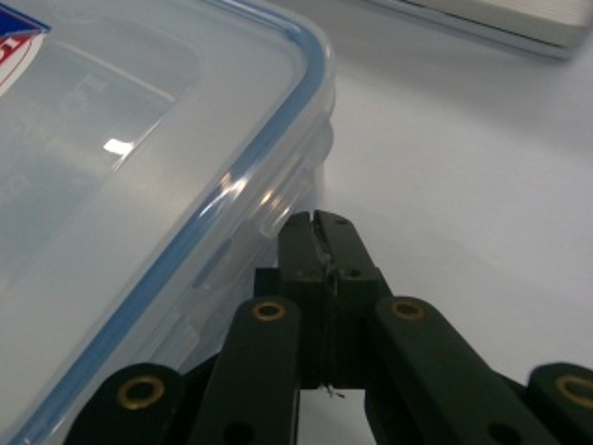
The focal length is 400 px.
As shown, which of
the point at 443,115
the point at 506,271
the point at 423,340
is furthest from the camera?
the point at 443,115

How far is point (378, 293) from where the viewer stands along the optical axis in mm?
78

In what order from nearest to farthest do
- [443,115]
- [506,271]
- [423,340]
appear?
1. [423,340]
2. [506,271]
3. [443,115]

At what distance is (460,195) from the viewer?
0.502ft

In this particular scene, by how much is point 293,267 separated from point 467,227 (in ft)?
0.298

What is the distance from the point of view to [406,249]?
14.7 centimetres

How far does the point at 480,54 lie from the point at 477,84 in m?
0.016

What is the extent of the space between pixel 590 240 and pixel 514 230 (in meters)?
0.024

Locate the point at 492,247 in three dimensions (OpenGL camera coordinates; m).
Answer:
(0.068, -0.009, -0.144)

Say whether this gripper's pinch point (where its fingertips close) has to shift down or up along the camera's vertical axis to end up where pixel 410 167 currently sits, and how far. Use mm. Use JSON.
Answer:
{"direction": "up", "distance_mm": 28}

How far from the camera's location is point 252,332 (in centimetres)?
6.5

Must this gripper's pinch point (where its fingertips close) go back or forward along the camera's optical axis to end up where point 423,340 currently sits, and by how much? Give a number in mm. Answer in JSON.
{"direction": "back", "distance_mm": 49}

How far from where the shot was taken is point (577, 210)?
146mm

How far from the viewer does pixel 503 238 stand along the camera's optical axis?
0.476ft

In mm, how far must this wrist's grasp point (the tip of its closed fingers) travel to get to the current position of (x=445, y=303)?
57

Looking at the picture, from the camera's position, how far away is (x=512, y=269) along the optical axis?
0.460ft

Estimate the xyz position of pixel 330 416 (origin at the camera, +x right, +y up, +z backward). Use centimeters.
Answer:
(1.1, -6.1, -12.8)

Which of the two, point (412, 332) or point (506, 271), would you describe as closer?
point (412, 332)

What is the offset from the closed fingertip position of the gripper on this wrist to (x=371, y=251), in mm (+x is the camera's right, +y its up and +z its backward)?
(24, -4, -36)

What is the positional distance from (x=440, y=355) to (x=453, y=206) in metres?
0.102

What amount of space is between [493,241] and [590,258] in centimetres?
3.0

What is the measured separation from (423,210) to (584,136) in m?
0.068

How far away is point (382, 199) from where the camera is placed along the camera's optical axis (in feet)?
0.512

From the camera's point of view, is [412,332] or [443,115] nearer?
[412,332]

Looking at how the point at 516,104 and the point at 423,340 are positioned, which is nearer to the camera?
the point at 423,340

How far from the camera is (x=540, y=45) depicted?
167 mm

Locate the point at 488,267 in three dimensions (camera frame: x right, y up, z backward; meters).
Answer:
(0.066, -0.016, -0.142)
